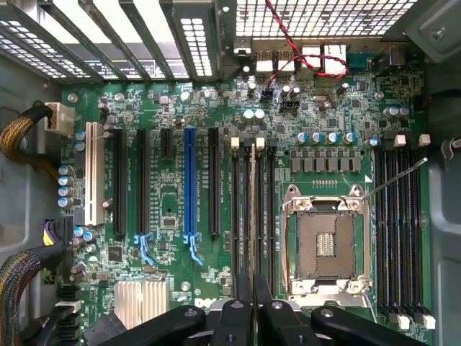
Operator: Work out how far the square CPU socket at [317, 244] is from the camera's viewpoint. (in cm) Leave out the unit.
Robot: 24.5
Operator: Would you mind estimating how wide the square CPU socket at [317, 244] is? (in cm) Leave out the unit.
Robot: 4.9
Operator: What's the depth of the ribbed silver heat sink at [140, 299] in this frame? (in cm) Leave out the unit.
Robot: 23.9
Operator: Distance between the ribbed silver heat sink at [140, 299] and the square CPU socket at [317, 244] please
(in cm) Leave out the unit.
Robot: 15.8
